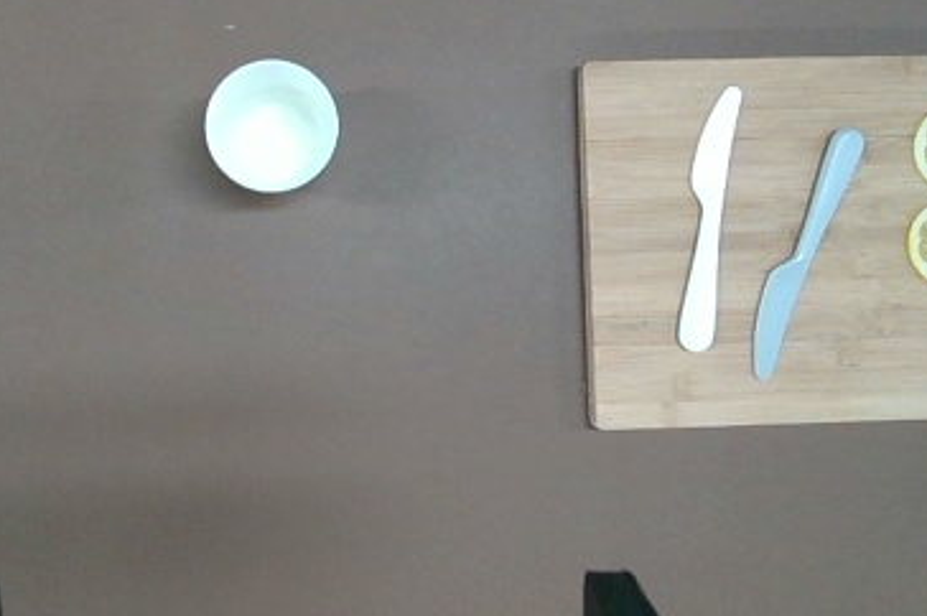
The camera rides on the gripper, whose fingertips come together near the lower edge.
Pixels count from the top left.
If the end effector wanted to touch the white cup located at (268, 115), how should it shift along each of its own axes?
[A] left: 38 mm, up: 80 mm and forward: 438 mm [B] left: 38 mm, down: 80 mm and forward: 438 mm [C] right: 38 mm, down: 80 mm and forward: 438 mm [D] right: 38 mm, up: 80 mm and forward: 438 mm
A

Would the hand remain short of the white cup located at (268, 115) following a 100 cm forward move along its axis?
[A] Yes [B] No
B

